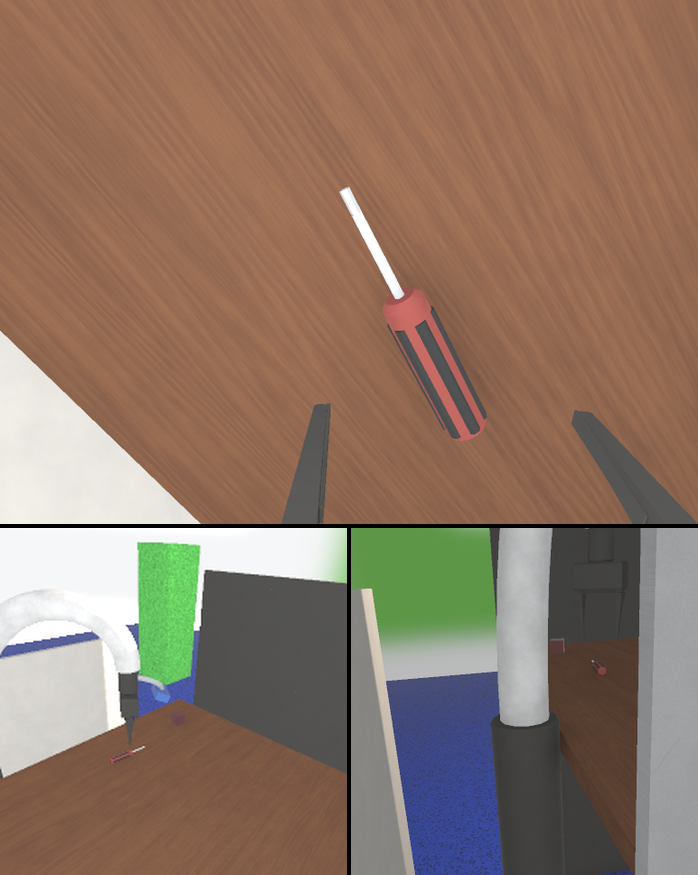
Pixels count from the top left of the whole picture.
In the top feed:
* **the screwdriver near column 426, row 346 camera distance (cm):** 18.6
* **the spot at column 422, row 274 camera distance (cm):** 19.5
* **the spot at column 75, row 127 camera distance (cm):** 17.8
